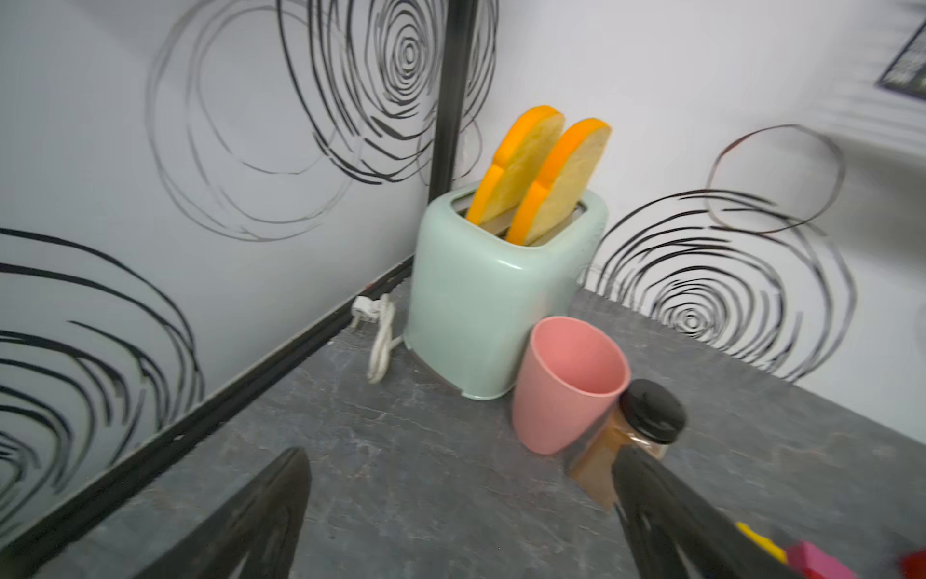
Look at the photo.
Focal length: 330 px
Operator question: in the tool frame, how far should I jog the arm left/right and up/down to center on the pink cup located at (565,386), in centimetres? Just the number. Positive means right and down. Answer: 7, 7
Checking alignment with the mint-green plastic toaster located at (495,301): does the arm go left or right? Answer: right
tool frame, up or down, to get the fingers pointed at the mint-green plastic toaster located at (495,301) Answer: down
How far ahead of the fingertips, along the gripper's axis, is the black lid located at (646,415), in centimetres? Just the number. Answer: 10
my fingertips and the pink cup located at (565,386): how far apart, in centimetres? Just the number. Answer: 15
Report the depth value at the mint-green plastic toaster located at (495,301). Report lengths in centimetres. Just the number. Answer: 25
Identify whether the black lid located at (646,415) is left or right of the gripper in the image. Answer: right
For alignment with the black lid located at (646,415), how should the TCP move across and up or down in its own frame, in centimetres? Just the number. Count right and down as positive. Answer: 13, 8
